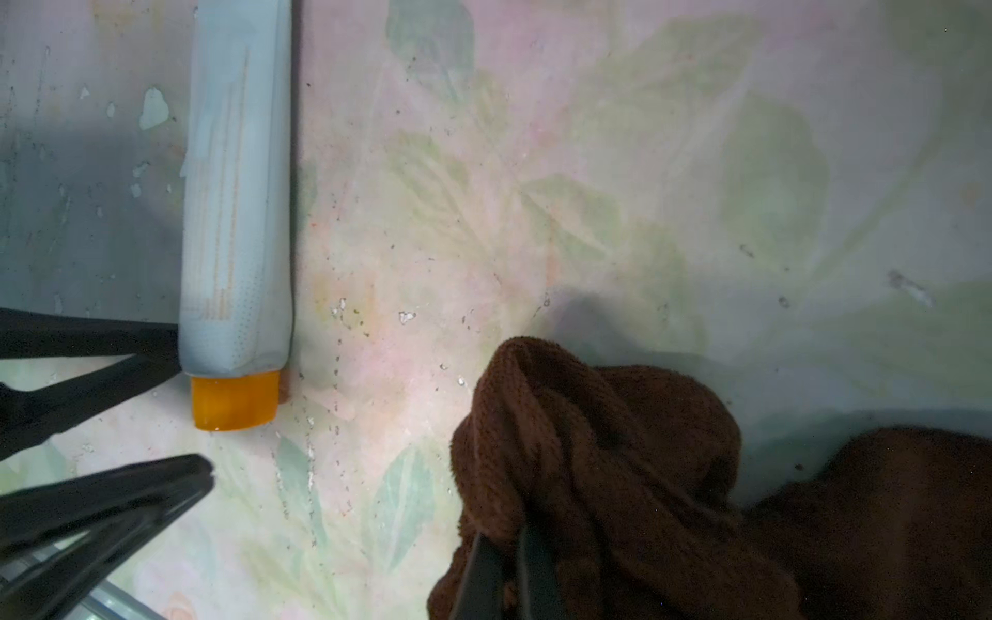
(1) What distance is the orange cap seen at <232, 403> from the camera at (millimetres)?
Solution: 137 mm
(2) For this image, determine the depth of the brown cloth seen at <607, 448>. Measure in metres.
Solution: 0.091 m
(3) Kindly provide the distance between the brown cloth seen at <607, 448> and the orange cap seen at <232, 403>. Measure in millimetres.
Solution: 141 mm
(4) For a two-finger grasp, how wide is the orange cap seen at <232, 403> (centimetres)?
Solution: 2.0 cm
